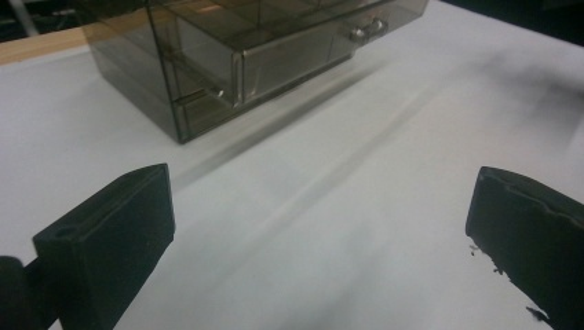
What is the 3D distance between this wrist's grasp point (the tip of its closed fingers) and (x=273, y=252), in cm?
8.4

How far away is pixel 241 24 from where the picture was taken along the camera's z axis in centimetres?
21.1

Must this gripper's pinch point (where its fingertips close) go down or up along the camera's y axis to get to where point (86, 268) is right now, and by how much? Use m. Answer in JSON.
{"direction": "down", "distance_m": 0.017}

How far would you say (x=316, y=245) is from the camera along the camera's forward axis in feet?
0.600

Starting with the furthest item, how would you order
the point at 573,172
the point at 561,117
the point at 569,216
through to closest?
the point at 561,117 > the point at 573,172 > the point at 569,216

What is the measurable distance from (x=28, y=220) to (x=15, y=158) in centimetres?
6.0

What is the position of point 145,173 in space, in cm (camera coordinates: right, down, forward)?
(-3.8, 0.2, 7.7)

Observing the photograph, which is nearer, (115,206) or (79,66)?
(115,206)

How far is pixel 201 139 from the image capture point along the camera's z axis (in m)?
0.236

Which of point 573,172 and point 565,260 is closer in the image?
point 565,260

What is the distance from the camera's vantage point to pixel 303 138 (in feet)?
0.817

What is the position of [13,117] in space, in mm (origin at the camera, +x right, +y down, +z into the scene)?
(-218, -38, 232)

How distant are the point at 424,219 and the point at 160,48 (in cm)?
20.2

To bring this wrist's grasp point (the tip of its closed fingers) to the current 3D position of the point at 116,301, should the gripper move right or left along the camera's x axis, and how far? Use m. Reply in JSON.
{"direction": "left", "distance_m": 0.047}

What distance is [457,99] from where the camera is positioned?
0.317 m

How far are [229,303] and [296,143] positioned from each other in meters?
0.131

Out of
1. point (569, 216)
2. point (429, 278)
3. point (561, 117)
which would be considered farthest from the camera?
point (561, 117)

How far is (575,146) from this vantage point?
11.00 inches

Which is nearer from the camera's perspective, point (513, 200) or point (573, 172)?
point (513, 200)

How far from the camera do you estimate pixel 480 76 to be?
1.175 feet

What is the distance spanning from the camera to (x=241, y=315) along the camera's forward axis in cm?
15.1

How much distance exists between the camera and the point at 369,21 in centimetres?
20.4

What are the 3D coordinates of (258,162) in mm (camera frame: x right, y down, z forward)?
(-25, -2, 225)

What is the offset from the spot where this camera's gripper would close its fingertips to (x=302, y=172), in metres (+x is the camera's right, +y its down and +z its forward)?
(-0.002, 0.003, 0.111)

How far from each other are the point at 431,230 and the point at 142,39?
0.725 ft

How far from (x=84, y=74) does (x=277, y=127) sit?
192mm

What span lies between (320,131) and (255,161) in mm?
66
